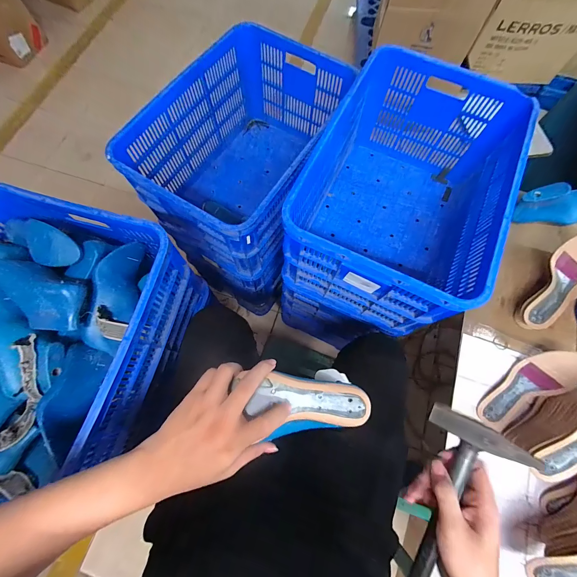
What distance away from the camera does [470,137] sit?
835 mm

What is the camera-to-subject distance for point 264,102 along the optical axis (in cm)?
105.1

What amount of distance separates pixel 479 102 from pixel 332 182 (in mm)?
440

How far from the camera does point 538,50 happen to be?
67.92 inches

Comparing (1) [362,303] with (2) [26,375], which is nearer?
(2) [26,375]

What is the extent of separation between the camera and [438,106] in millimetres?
790

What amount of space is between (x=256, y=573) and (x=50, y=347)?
49.9 centimetres

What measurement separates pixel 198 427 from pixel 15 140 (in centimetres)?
250.0

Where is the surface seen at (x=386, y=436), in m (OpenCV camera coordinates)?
(0.181, 0.273, 0.511)

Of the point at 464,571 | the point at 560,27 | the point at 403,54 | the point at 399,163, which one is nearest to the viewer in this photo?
the point at 464,571

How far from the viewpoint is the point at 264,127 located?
1.098 meters

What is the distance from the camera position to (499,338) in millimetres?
624

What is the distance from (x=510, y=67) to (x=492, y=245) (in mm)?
2133

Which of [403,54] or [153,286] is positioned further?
[403,54]

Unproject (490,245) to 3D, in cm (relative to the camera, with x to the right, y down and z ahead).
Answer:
(40.3, -8.5, 55.0)

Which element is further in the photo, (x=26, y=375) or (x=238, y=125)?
(x=238, y=125)

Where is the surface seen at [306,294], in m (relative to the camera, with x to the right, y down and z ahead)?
(0.054, 0.019, 0.841)

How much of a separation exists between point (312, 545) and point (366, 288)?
456mm

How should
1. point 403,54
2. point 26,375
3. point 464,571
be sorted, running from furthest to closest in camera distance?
point 403,54
point 26,375
point 464,571

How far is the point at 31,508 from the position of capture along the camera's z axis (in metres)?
0.276

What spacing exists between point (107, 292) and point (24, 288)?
0.130 meters

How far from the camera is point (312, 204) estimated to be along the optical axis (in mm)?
753

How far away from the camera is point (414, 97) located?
80.4 centimetres
